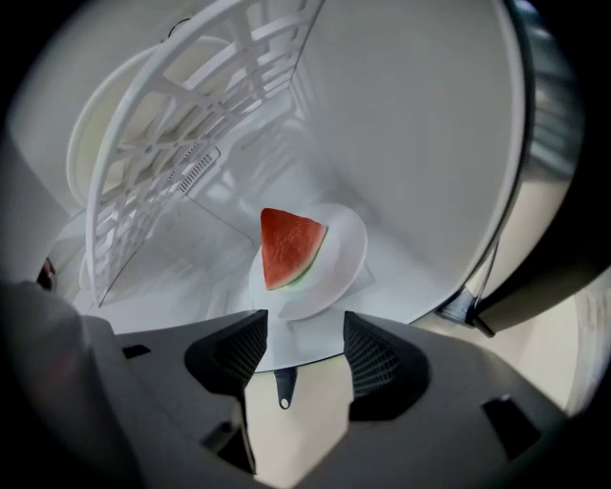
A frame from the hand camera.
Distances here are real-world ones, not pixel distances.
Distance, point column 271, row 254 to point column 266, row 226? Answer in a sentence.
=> My estimate is 2.6 centimetres.
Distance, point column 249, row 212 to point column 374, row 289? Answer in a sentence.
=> My estimate is 20.9 centimetres.
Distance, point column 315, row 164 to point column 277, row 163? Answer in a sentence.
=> My estimate is 5.4 centimetres.
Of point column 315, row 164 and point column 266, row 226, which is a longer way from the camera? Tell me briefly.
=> Looks like point column 315, row 164.
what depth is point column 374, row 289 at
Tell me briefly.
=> Roughly 10.8 centimetres from the viewpoint.
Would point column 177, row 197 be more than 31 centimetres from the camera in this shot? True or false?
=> False
